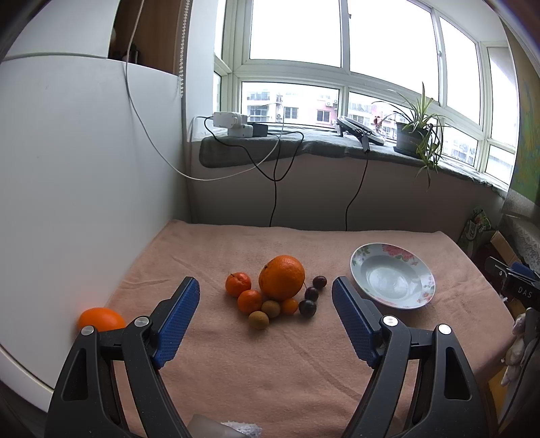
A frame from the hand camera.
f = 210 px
depth order the floral plate vs the orange @ (282, 277) - farther	The floral plate.
the windowsill @ (323, 143) distance to camera	53.8 centimeters.
gripper opening for the orange @ (282, 277)	6.3 centimeters.
